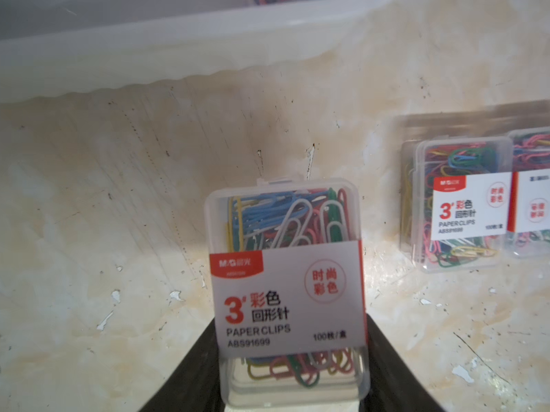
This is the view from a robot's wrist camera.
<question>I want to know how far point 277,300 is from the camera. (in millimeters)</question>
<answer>~73 mm</answer>
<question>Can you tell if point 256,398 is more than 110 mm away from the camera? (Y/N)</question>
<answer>N</answer>
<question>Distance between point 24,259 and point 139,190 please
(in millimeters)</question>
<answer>~79 mm</answer>
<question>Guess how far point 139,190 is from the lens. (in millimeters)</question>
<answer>~139 mm</answer>
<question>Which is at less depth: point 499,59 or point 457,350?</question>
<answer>point 499,59</answer>
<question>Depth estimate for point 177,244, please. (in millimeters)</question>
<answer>~146 mm</answer>
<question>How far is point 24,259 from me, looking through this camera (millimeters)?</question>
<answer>~146 mm</answer>
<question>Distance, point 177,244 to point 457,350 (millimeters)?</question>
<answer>~209 mm</answer>
